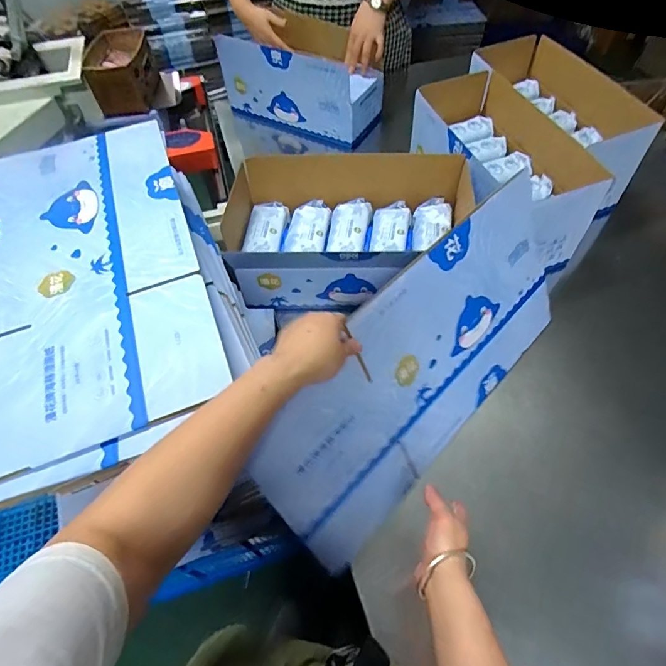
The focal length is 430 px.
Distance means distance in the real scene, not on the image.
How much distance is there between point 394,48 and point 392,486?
4.839ft

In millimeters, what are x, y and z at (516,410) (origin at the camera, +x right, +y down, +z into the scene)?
(314, 133, 737)

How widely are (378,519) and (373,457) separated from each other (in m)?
0.101

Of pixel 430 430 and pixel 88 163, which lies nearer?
pixel 430 430

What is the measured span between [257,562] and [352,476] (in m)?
0.918

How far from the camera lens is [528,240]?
71.7 cm

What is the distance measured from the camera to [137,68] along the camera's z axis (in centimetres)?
101.8

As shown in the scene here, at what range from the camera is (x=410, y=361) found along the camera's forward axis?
1.927 ft

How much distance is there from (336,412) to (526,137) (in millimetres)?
863

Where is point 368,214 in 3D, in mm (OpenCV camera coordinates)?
(71, -237, 864)

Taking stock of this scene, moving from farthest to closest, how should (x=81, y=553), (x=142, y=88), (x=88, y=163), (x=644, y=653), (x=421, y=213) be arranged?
(x=142, y=88)
(x=421, y=213)
(x=88, y=163)
(x=644, y=653)
(x=81, y=553)

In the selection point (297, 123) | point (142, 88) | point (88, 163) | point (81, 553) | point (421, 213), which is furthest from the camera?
point (297, 123)

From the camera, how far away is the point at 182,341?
501 millimetres

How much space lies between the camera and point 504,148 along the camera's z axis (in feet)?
3.278

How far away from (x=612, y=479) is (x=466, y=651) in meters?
0.426

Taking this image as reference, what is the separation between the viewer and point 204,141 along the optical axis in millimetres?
1122

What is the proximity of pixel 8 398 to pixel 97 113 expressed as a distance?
85.9cm

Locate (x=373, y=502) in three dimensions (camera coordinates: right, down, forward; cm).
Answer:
(5.6, 23.7, 60.6)

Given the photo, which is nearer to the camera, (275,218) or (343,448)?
(343,448)

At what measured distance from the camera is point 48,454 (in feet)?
1.449

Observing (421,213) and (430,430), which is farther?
(421,213)

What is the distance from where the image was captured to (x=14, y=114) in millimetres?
971

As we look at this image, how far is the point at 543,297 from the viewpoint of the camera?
0.792 meters
